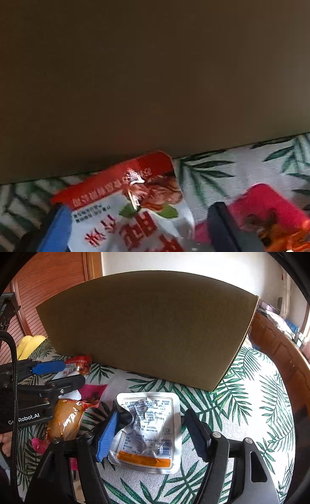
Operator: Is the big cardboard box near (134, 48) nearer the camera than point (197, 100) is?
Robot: yes
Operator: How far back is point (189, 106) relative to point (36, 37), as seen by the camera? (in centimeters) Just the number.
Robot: 4.5
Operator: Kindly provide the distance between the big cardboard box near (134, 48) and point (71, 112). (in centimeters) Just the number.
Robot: 3.9
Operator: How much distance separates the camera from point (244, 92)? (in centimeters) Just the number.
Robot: 12.0
